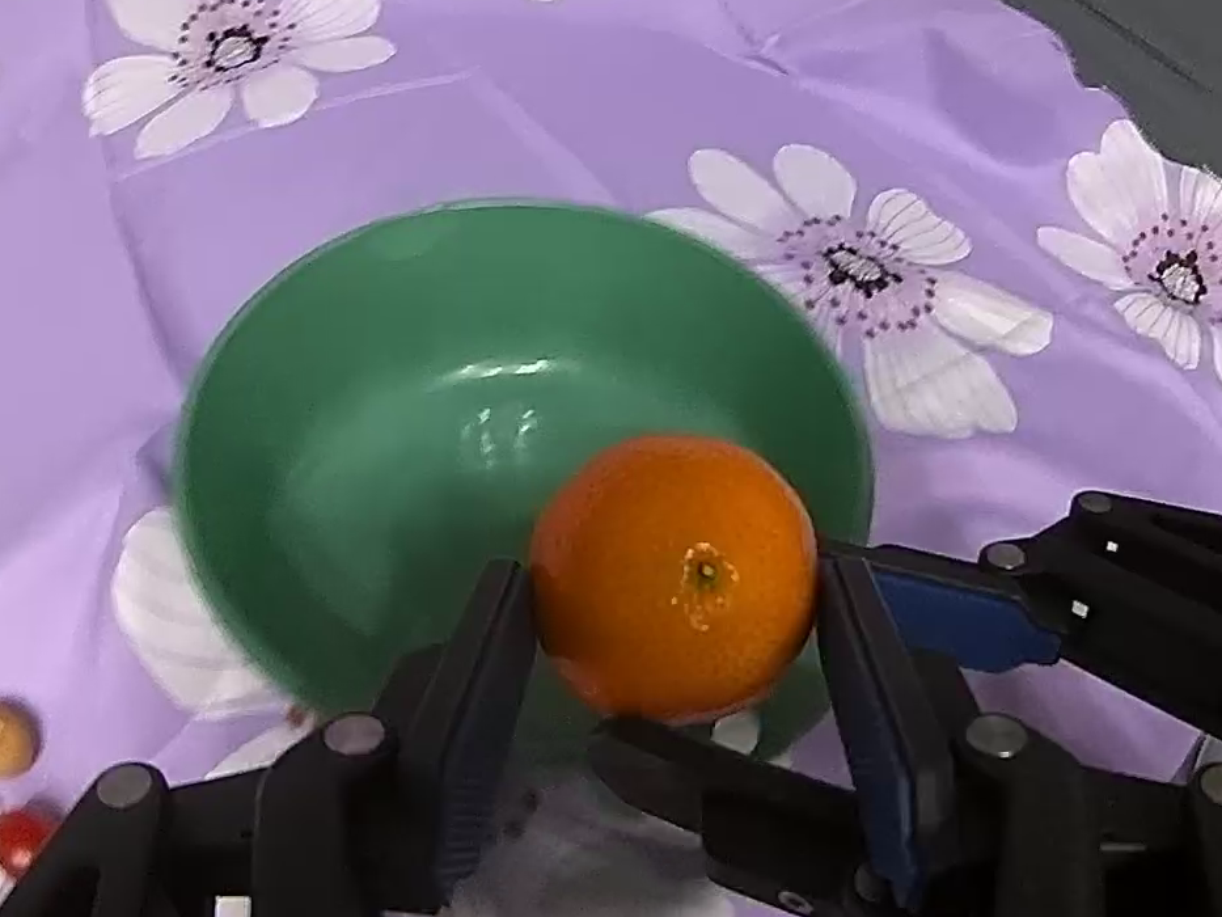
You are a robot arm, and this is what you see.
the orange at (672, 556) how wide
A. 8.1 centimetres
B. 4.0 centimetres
B.
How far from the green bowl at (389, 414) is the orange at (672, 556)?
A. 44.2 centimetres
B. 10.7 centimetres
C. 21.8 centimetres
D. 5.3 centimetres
C.
